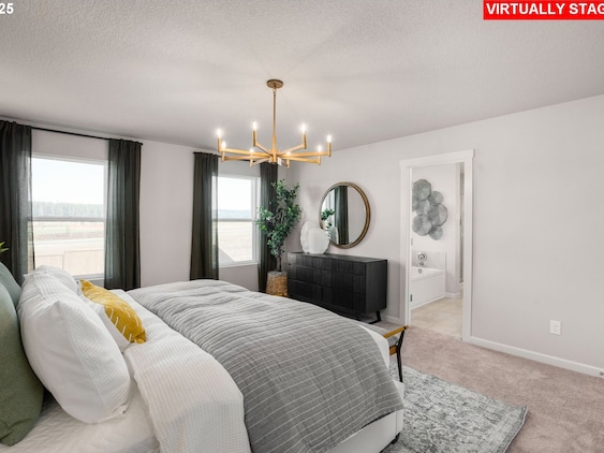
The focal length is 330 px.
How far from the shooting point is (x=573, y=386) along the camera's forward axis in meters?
2.65

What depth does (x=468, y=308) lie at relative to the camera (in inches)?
143

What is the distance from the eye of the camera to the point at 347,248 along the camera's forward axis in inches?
197

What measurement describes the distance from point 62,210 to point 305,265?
10.4 ft

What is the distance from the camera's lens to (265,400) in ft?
4.52

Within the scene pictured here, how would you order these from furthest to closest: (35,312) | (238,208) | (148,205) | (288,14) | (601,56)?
(238,208) > (148,205) > (601,56) > (288,14) > (35,312)

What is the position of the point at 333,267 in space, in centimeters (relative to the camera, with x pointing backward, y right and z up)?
(-449, 43, -57)

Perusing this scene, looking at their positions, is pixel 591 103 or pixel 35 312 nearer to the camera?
pixel 35 312

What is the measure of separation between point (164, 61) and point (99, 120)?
6.10ft

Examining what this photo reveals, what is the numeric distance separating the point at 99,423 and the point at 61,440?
112mm

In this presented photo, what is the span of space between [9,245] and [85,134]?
1484 millimetres

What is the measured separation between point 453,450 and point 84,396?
196 cm

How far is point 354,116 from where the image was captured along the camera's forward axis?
11.3 ft

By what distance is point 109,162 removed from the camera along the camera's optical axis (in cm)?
414

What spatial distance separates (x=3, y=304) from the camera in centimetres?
126

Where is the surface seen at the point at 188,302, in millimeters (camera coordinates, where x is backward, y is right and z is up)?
(-2346, -810, -540)

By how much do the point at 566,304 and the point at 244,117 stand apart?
365cm

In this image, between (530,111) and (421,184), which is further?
(421,184)

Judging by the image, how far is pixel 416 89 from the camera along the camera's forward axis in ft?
8.91

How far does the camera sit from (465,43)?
2008mm

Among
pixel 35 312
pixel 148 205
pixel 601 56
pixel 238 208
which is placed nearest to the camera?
pixel 35 312

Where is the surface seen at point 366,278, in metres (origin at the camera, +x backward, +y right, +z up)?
(-4.14, 0.82, -0.66)

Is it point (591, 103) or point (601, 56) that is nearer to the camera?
point (601, 56)
